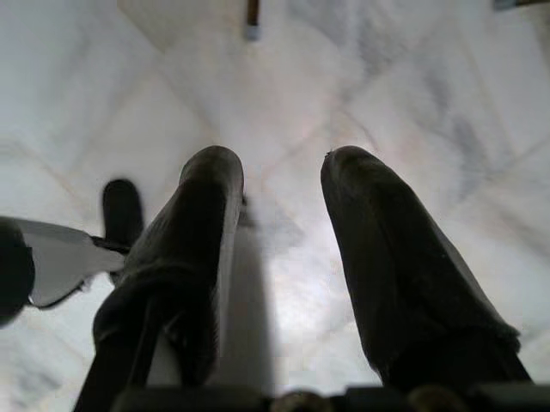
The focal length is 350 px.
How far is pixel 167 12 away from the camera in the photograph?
568 mm

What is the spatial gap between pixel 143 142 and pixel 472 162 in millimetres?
590

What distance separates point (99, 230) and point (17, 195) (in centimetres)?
15.3

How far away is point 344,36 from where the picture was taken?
58.5cm

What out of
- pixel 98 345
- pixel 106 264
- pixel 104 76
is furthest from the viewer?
pixel 104 76

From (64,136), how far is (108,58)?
0.154 metres

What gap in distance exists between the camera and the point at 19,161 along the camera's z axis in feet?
1.944

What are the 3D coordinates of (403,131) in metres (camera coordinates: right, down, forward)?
(0.227, -0.122, 0.609)

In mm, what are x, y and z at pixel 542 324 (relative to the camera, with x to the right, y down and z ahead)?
(528, 247, 674)

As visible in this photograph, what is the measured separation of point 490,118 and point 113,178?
67.9 cm

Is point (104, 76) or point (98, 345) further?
point (104, 76)

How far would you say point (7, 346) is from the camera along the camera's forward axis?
2.068 ft

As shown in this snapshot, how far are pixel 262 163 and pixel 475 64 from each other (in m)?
0.412

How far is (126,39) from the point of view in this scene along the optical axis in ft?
1.878

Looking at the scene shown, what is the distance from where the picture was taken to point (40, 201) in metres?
0.601

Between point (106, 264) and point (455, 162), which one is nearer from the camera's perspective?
point (106, 264)

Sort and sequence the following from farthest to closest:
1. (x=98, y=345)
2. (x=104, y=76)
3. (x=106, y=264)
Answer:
(x=104, y=76) > (x=106, y=264) > (x=98, y=345)

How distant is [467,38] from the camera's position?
1.945 ft

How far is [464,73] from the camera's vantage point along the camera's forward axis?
23.62 inches

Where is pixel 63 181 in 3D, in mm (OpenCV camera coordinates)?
(-372, -33, 599)

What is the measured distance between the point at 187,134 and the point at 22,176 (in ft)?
0.979

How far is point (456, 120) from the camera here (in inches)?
24.04
